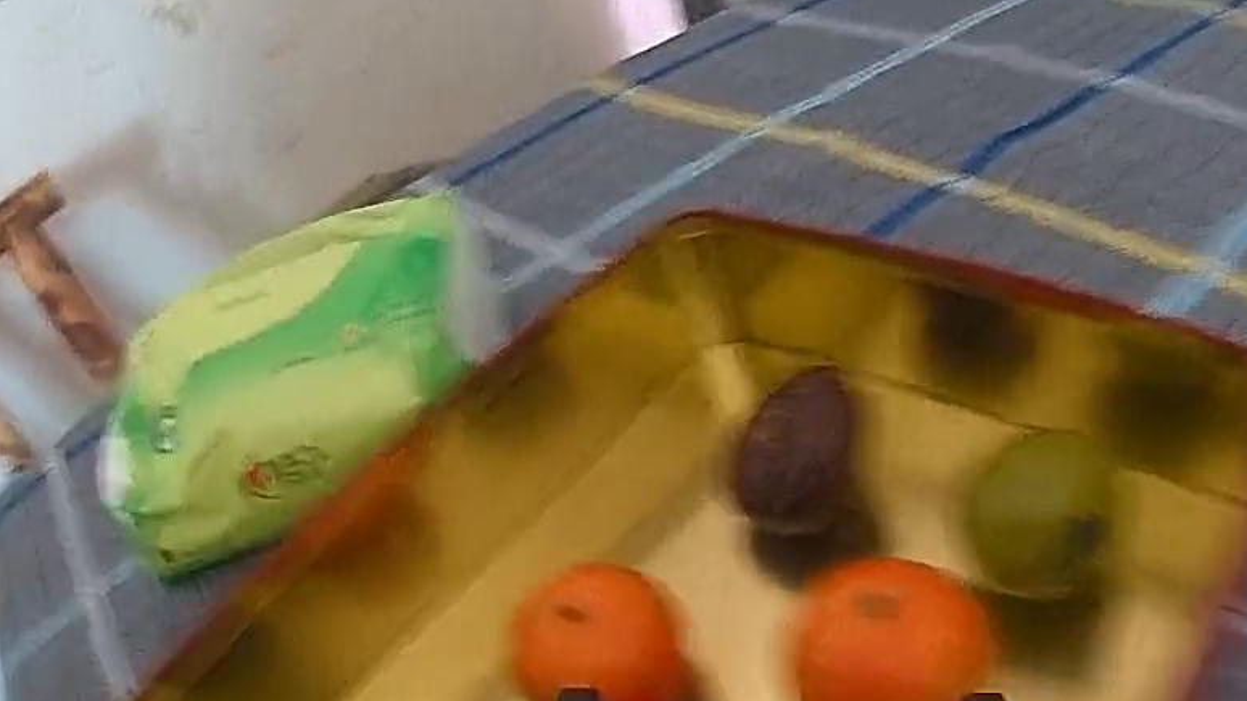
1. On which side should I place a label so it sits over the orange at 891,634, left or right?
right
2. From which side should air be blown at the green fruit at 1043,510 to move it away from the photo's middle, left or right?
left
